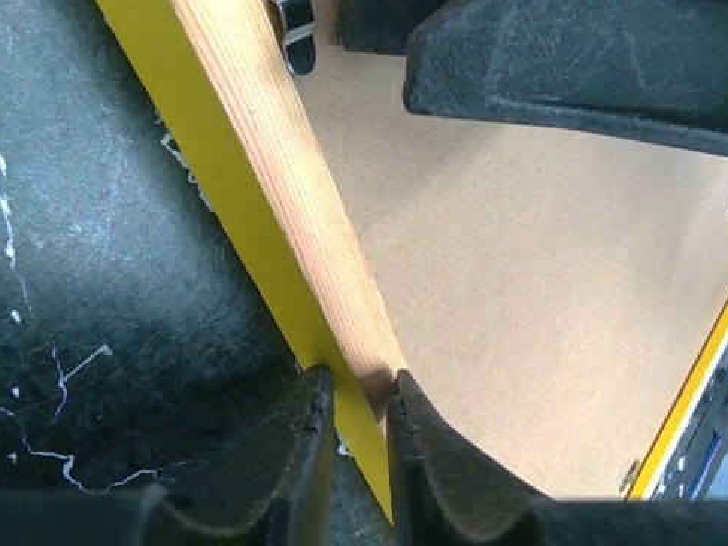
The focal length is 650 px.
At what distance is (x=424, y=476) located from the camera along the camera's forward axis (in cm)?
8.2

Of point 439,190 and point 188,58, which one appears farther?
point 439,190

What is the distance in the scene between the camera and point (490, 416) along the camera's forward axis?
218 millimetres

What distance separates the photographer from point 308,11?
0.117 meters

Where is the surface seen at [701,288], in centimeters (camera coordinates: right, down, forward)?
(20.5, 1.0, 38.8)

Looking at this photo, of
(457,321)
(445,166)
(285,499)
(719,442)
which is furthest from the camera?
(719,442)

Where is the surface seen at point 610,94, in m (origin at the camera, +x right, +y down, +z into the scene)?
(0.039, -0.028, 0.102)

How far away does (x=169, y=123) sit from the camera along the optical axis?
4.32 inches

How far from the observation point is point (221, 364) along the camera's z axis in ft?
0.441

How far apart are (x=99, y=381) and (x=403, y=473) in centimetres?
6.0

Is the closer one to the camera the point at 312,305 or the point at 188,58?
the point at 188,58

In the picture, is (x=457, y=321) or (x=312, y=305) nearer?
(x=312, y=305)

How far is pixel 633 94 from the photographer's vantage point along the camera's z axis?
0.103m

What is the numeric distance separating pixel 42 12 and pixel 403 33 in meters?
0.063

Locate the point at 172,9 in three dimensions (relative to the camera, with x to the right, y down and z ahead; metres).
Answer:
(-0.027, -0.037, 0.092)

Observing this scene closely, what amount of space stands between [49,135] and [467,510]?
8.2 centimetres

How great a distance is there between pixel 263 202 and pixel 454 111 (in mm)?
36

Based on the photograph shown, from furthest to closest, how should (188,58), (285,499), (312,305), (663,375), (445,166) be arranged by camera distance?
(663,375)
(445,166)
(312,305)
(188,58)
(285,499)

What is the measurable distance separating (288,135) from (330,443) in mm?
64

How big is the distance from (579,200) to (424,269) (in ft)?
0.294

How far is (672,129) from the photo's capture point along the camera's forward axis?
103 mm

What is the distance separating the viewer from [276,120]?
0.107m

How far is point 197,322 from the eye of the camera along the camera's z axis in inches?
5.01
